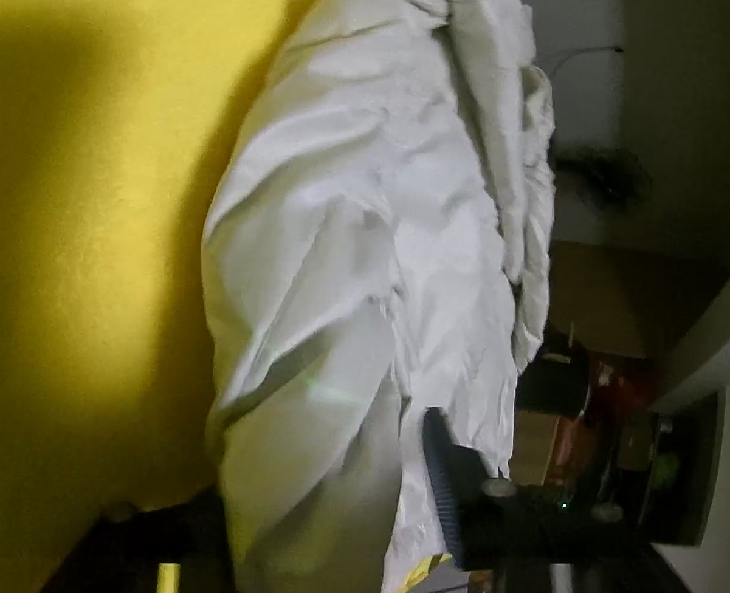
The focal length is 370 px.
the surface at <577, 493> camera depth (centimetres) = 190.9
depth difference (the surface at <662, 244> farther than the surface at <569, 528>) (centimetres) = 216.1
the surface at <295, 45> z-depth (centimetres) = 7.6
